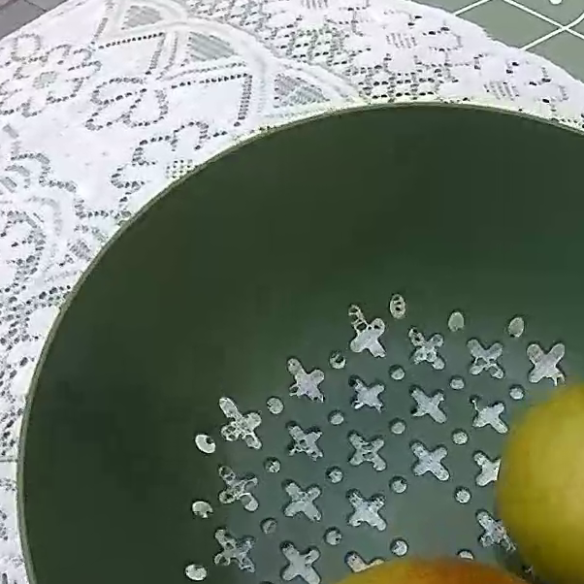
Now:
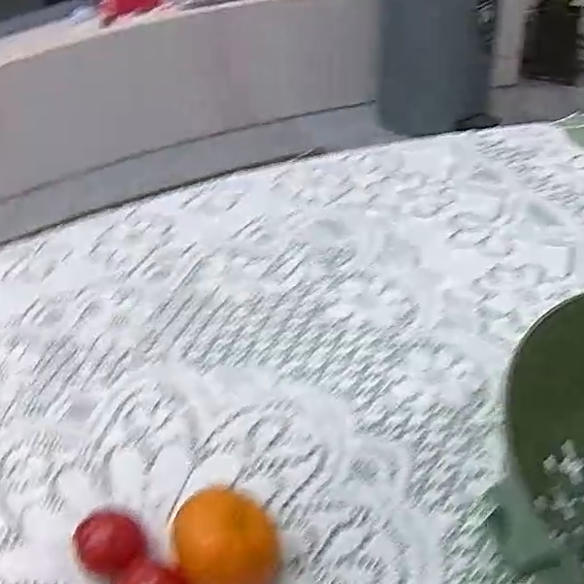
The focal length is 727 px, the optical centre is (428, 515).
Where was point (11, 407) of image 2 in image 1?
out of view
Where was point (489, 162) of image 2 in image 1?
out of view
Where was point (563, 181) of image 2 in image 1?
out of view
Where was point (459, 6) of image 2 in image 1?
out of view
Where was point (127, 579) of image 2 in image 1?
out of view
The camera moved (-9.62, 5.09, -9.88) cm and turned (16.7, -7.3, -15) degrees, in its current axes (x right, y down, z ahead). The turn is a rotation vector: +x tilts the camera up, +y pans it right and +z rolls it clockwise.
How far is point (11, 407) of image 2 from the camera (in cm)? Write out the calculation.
Same point in image 1: out of view, so can't triangulate
Depth by eye ≈ 34.4 cm
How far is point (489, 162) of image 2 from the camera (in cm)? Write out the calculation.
Same point in image 1: out of view, so can't triangulate
Depth by eye ≈ 52.3 cm
